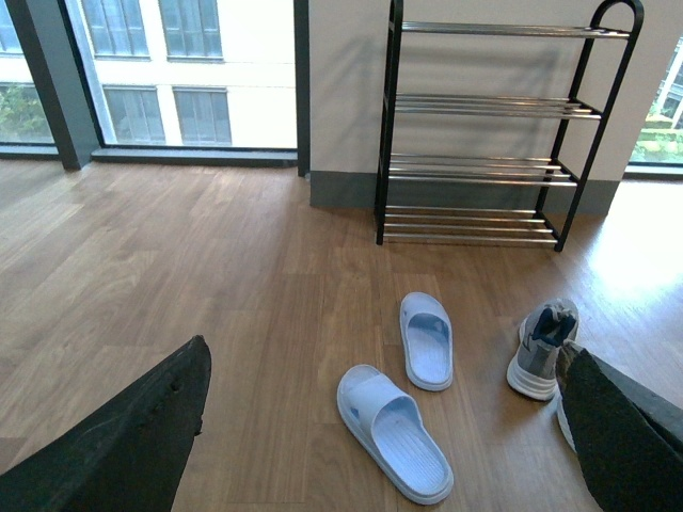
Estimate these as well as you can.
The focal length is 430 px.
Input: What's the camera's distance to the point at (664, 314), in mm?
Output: Roughly 899 millimetres from the viewpoint.
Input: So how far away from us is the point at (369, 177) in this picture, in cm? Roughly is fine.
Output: It's roughly 129 centimetres from the lens.
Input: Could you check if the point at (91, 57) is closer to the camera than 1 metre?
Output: no
